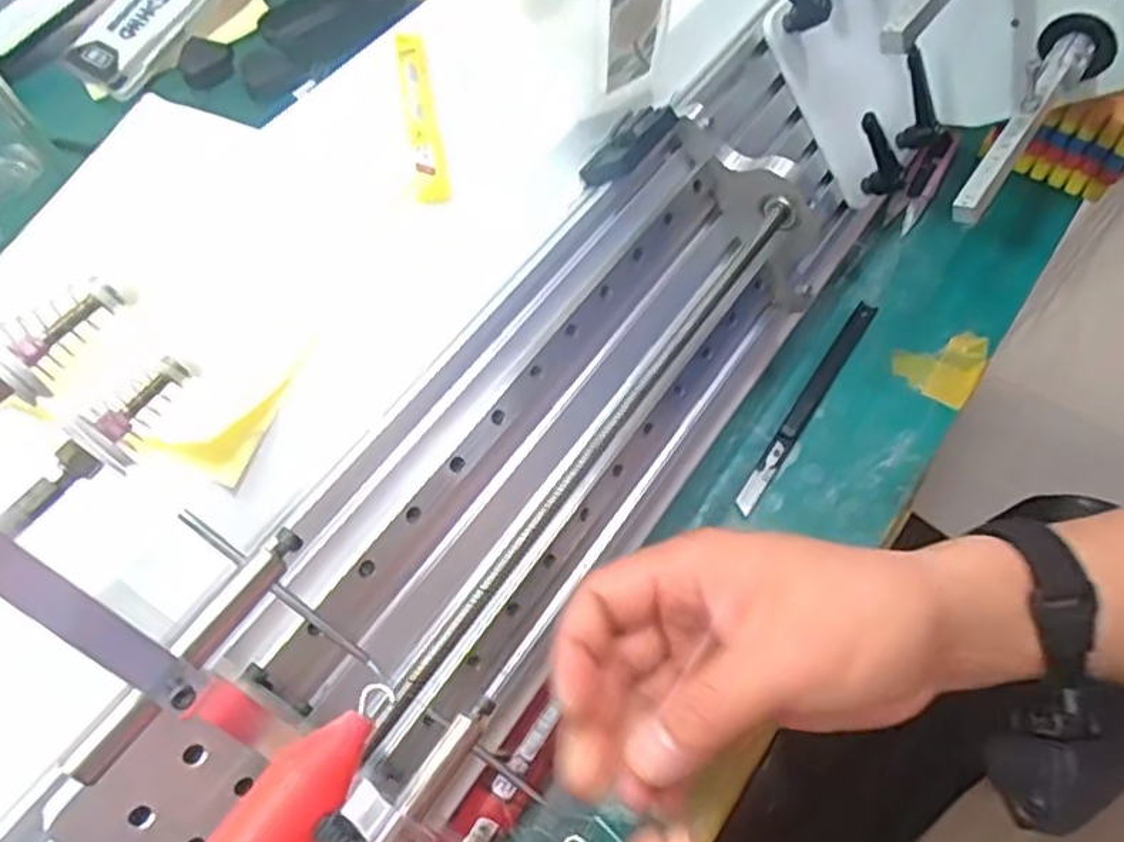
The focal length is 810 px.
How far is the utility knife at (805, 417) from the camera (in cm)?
44.2
